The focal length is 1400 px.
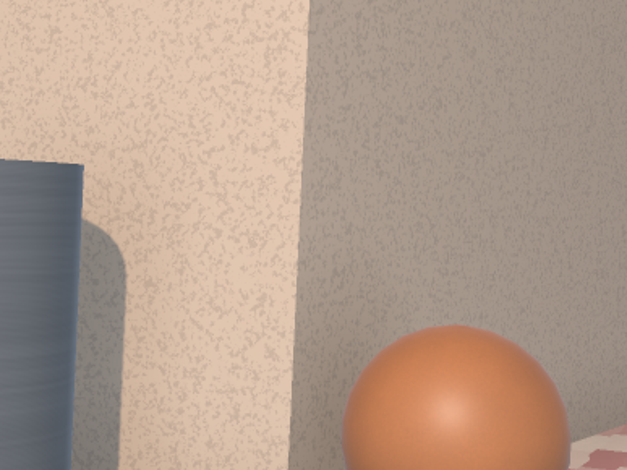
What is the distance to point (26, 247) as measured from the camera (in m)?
0.367

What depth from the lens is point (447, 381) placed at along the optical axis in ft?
1.284

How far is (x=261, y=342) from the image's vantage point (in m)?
0.418

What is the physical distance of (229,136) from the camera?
423 millimetres

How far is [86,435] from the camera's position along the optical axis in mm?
451

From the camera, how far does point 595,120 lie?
62.8 cm

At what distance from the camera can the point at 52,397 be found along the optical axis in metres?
0.380

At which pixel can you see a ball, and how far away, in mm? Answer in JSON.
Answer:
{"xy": [456, 440], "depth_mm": 385}

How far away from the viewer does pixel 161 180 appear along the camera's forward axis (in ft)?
1.431
